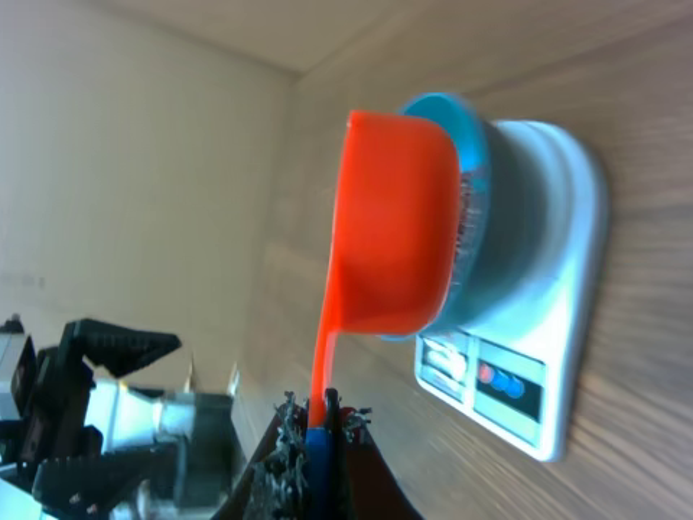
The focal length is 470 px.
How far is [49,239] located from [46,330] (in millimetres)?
187

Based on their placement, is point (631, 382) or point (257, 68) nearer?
point (631, 382)

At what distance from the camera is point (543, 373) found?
0.960ft

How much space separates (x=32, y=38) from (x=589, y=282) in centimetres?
100.2

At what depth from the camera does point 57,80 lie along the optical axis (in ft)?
2.830

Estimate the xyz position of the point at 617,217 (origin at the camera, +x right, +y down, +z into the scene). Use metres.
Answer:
(0.164, -0.026, 0.289)

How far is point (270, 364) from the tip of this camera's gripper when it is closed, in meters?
0.816

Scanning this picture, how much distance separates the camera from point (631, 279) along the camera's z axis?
0.899ft

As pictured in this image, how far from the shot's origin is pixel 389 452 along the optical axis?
1.546 ft

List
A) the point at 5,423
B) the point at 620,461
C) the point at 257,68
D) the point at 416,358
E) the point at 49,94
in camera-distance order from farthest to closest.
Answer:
1. the point at 257,68
2. the point at 49,94
3. the point at 416,358
4. the point at 5,423
5. the point at 620,461

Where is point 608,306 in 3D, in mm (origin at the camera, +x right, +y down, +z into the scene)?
(157, 28, 284)

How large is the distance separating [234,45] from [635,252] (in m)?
0.887

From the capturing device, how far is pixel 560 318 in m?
0.287

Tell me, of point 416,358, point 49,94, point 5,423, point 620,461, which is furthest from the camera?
point 49,94

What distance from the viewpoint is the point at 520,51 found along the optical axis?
1.290ft

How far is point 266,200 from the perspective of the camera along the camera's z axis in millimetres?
1079

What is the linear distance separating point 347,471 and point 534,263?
0.818 feet

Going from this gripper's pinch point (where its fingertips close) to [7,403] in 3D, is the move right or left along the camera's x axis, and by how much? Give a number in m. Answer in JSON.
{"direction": "left", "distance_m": 0.206}

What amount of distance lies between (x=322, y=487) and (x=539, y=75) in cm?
38.0

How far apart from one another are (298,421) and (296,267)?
29.69 inches

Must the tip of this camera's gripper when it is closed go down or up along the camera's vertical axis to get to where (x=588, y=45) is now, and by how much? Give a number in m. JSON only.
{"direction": "up", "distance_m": 0.184}

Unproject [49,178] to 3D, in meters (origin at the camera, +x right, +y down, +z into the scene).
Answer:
(-0.578, -0.159, 0.886)

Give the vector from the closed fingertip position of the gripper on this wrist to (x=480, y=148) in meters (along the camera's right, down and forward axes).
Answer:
(0.074, -0.094, 0.157)

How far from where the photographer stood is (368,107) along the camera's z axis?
0.662m

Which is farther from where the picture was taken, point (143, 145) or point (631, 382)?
point (143, 145)

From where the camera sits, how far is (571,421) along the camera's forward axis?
0.966 feet

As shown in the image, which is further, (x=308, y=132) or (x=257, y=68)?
(x=257, y=68)
